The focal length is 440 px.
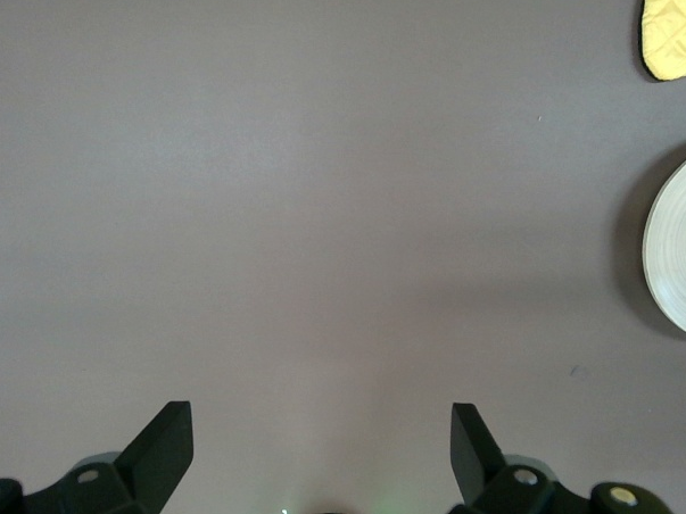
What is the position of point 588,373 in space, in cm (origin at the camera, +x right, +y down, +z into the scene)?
(37.5, 17.8, 66.1)

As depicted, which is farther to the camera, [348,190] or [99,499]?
[348,190]

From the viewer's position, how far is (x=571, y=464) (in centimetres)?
68.8

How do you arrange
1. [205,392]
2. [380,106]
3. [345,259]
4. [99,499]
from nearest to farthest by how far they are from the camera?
[99,499], [380,106], [345,259], [205,392]

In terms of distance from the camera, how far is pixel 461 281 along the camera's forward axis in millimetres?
645

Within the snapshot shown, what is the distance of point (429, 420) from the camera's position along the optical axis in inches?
27.01

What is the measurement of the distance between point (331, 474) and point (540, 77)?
673 millimetres

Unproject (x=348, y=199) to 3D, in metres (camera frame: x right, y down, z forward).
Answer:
(0.008, -0.082, 0.632)

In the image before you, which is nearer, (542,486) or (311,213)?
(542,486)

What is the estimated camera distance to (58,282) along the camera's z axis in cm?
67.4

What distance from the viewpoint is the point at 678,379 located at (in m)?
0.656

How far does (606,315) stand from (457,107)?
0.377m

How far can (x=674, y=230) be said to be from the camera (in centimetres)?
59.0

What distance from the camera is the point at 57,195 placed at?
651 mm

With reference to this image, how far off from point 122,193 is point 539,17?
0.628 m

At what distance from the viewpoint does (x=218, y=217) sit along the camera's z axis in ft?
2.117

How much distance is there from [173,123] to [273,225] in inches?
7.88
